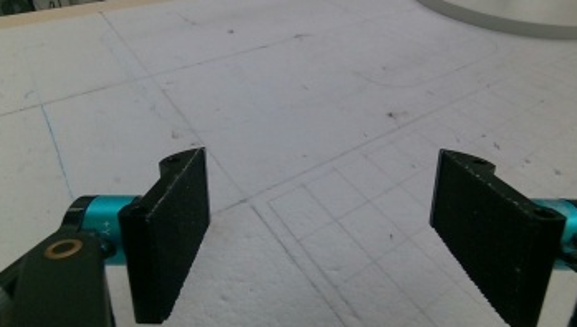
Of the surface at x=339, y=289 and the surface at x=485, y=228, which lies nearer to the camera?
Answer: The surface at x=485, y=228
Of the surface at x=379, y=81 and the surface at x=343, y=293, which lies nearer to the camera?
Answer: The surface at x=343, y=293
Of the surface at x=323, y=98 and the surface at x=510, y=174, which lies nearer to the camera?
Answer: The surface at x=510, y=174
What depth does the camera see the surface at x=38, y=40 at?
Answer: Approximately 26.7 cm
Estimate the true distance between the surface at x=323, y=98 and the surface at x=343, y=293.
Answer: Approximately 12.9 cm
